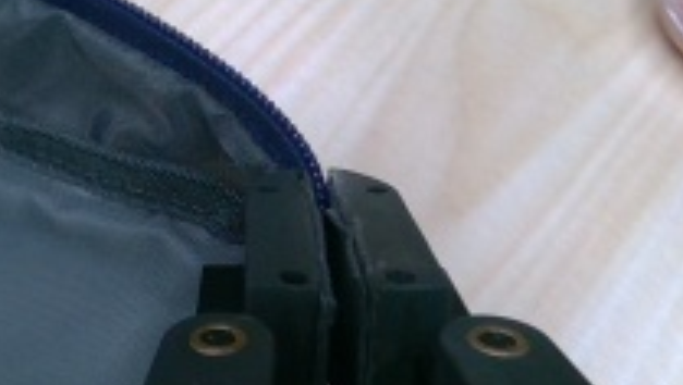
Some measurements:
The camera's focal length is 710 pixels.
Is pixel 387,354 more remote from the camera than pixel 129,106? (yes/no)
no
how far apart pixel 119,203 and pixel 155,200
0.009 m
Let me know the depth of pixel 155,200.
0.157 m
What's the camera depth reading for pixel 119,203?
0.158 m
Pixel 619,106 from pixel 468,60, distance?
0.035 m
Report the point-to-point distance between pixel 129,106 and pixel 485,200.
0.082 m
